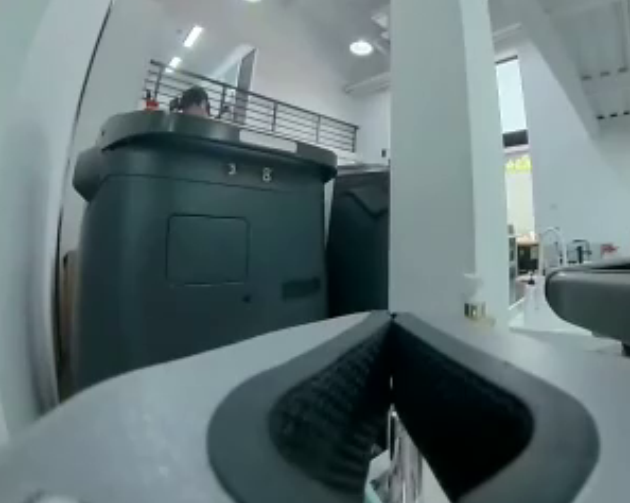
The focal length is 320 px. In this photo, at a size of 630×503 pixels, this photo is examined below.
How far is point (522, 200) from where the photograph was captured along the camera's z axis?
436.7cm

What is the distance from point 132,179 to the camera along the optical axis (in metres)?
0.527

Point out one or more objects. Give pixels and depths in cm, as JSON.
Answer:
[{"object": "dark bin", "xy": [211, 240], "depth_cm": 60.3}]

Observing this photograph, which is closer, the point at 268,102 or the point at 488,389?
the point at 488,389

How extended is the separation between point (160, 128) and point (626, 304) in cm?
59.0

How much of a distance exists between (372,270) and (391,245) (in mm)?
213

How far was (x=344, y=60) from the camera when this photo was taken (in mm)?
6122

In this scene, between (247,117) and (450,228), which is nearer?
(450,228)

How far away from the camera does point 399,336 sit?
104mm

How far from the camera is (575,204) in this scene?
3.828 meters

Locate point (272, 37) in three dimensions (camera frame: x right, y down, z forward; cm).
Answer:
(-96.6, -394.2, 522.4)

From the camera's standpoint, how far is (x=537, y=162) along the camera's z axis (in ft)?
13.450

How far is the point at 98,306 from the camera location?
0.541 m

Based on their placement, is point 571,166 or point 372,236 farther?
point 571,166

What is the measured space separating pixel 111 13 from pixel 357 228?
1.483m

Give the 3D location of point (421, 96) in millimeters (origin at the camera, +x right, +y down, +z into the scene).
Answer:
(252, -371, 683)

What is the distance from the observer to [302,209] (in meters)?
0.742

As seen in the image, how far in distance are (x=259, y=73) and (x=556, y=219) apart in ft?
18.793
